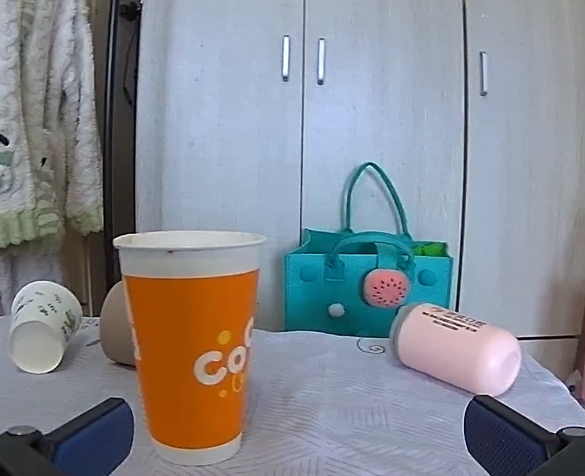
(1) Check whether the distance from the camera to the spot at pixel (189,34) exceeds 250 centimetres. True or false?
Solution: False.
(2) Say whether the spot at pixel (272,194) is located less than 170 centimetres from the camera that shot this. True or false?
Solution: True.
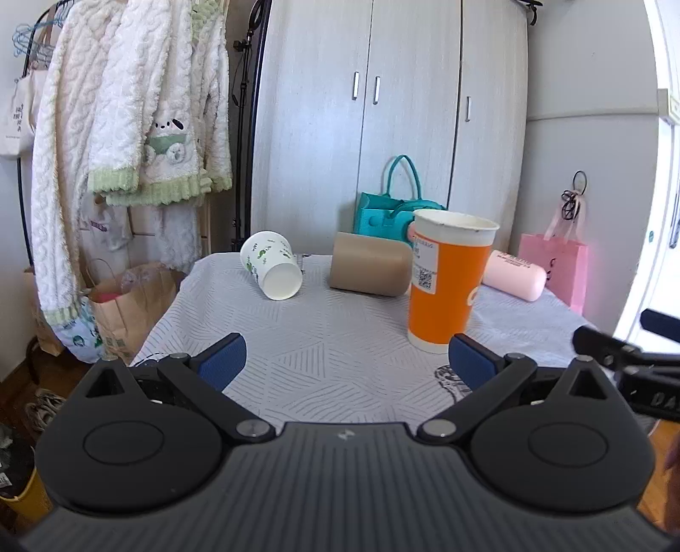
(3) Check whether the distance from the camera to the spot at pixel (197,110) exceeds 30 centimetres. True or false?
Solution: True.
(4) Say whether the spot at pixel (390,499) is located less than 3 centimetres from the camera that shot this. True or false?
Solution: False.
